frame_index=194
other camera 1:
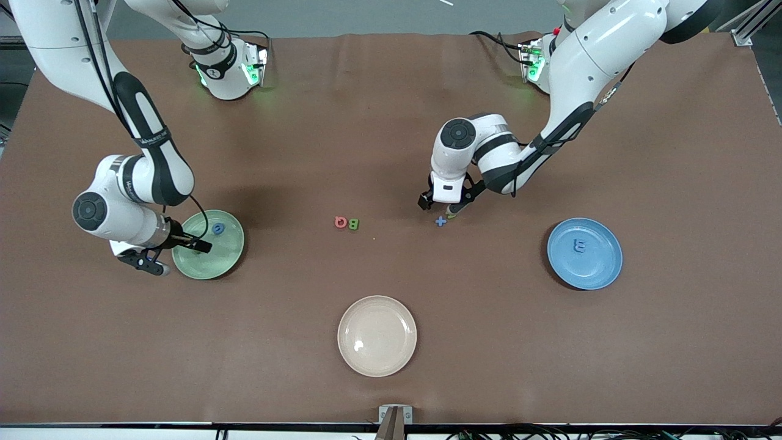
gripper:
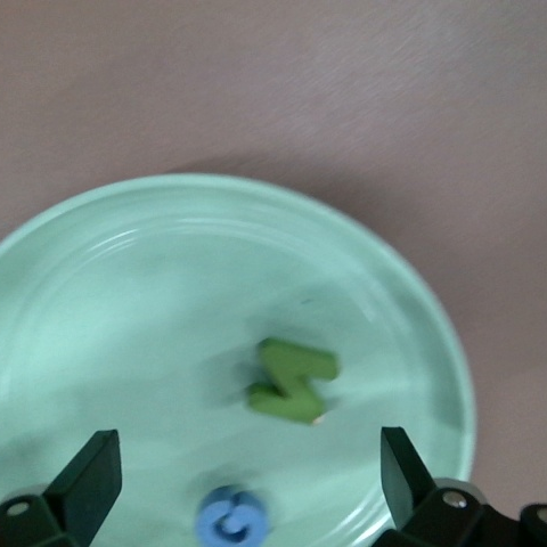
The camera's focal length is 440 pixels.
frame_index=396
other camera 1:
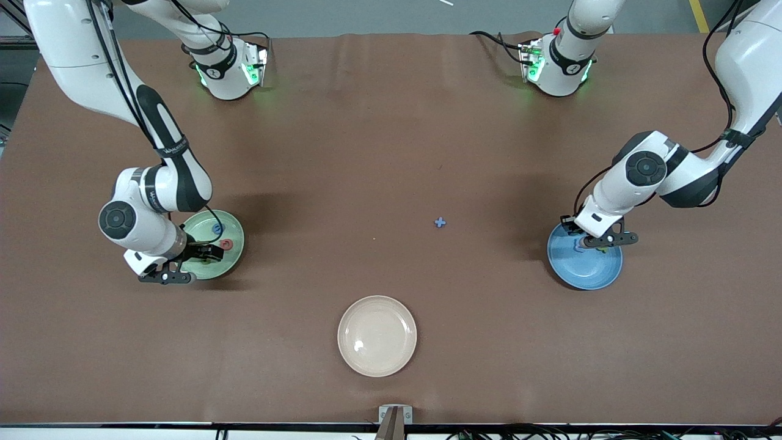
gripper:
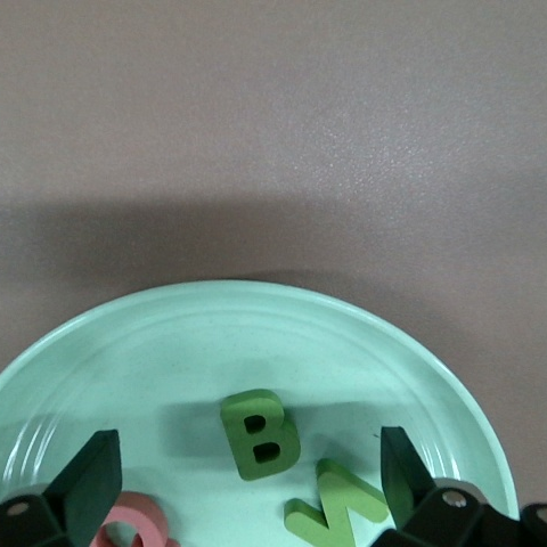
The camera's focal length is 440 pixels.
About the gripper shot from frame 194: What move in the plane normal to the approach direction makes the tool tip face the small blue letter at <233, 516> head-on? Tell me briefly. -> The offset is 0.9 cm left and 4.7 cm down.
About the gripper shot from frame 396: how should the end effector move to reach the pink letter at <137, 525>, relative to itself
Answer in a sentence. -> Move the gripper 4.2 cm left, 3.3 cm down and 0.5 cm back.
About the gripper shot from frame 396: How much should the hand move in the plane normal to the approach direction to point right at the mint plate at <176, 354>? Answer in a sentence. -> Move 2.6 cm left and 3.1 cm up to align with the mint plate at <176, 354>.
